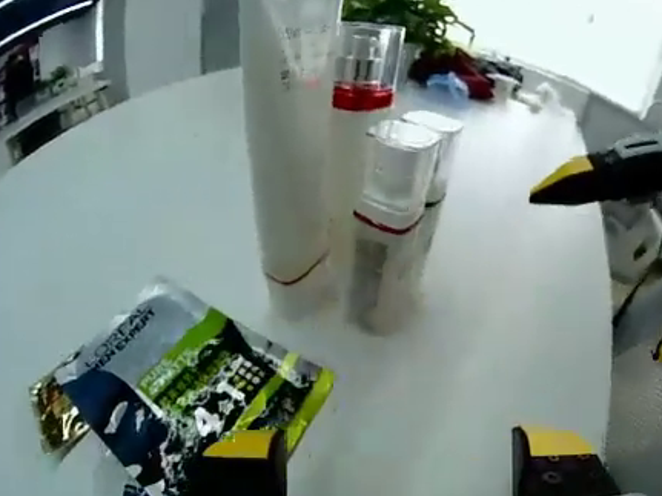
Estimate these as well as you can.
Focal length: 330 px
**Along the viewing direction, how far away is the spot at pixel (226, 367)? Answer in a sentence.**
The spot at pixel (226, 367) sits about 170 mm away.

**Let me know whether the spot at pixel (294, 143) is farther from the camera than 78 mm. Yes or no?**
yes

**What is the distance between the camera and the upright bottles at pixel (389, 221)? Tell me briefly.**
139 mm from the camera.

